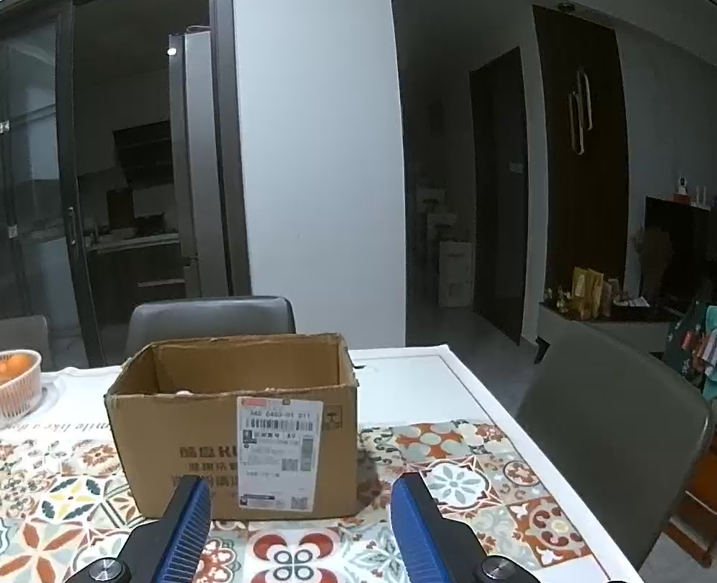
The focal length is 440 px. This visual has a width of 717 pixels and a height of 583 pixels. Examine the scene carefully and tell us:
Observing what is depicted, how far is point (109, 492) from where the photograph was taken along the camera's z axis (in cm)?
41.4

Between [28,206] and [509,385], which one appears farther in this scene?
[509,385]

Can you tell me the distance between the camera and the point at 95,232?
348.9cm

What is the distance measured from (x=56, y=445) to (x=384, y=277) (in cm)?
132.3

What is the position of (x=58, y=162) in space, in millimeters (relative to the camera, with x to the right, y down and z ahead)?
(-1202, -600, 1472)

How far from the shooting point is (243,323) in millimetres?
868

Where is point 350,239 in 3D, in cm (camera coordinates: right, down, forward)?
(-2.5, -19.1, 163.4)

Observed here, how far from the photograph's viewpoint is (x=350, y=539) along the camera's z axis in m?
0.369

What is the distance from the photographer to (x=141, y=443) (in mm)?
352

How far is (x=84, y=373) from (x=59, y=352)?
1.218m

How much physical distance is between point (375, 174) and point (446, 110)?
264.2cm

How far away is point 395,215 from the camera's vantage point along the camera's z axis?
64.50 inches

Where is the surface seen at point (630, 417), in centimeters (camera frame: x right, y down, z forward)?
(34.3, 13.6, 45.5)

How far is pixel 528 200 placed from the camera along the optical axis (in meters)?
2.757

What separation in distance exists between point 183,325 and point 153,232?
314.0 cm

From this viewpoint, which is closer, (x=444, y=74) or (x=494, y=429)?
(x=494, y=429)

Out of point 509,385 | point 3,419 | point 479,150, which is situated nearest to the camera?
point 3,419

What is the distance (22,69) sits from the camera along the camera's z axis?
1369 mm

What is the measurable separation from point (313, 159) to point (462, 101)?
2.628m

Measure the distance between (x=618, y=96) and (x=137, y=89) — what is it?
367.5 cm

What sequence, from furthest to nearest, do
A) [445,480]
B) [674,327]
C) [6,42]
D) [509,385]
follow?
[509,385] > [6,42] > [674,327] > [445,480]

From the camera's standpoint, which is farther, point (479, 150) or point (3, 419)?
point (479, 150)

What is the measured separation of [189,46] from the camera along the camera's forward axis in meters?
1.583
